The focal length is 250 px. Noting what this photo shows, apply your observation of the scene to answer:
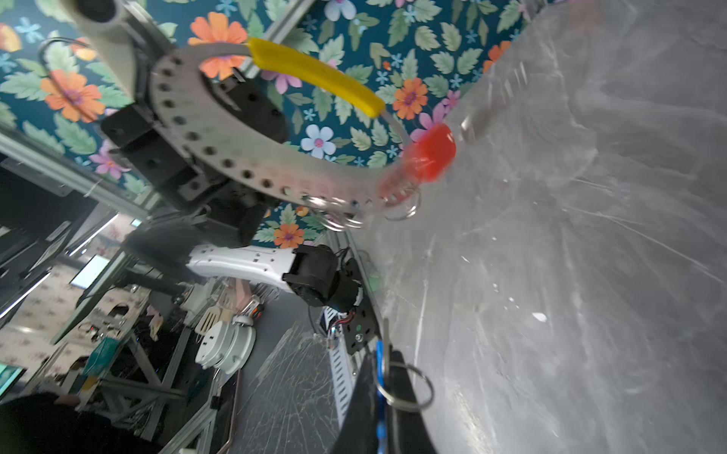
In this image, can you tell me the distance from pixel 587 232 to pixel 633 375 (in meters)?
0.143

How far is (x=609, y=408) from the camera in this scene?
0.726 ft

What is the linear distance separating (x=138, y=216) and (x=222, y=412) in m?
0.471

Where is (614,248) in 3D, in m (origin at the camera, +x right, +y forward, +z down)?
(0.254, 0.279, 0.031)

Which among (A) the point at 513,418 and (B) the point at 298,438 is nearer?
(A) the point at 513,418

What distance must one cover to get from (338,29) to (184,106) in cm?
56.3

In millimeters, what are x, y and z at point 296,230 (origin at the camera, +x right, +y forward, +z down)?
(-255, 770, 34)

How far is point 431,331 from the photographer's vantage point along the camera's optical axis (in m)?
0.371

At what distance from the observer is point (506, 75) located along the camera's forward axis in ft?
1.911

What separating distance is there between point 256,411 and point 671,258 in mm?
696

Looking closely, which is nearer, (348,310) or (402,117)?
(348,310)

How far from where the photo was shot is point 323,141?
686 mm

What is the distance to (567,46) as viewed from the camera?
0.501 metres

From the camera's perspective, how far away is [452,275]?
0.398 m

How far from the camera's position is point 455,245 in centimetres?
42.5

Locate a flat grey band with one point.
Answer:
(220, 150)

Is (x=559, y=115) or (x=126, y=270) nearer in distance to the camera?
(x=559, y=115)

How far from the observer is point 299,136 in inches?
26.07
